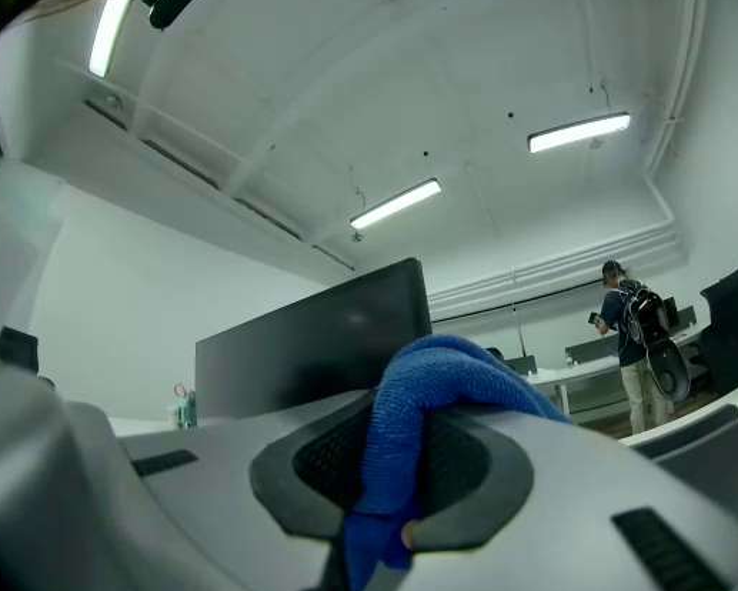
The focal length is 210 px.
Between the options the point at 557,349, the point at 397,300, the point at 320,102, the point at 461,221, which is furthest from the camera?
the point at 461,221

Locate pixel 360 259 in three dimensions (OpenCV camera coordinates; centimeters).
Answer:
(-17.8, -73.3, 433.0)

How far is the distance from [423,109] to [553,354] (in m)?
3.385

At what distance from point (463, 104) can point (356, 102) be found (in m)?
1.086

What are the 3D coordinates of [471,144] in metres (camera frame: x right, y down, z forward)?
(1.119, -1.705, 1.946)

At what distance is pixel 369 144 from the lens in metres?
2.162

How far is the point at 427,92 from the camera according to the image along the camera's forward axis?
1545mm

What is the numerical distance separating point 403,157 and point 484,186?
1189mm

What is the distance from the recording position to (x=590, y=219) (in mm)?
1860

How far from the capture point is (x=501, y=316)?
9.252 feet

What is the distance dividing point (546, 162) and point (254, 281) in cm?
401.4

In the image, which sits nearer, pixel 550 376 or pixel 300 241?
pixel 550 376

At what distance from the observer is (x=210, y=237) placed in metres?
2.394

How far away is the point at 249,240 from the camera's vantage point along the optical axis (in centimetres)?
283.7

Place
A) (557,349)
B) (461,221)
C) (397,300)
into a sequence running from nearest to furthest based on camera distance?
(397,300)
(557,349)
(461,221)

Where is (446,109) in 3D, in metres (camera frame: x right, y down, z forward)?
(0.737, -1.913, 1.686)

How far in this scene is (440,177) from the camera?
2.441m

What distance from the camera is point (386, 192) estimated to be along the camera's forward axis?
2.690m

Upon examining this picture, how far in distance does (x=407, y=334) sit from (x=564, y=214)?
11.299ft

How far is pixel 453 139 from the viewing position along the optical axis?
199.1 centimetres

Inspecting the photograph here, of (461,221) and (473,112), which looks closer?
(473,112)

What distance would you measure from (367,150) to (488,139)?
1417mm
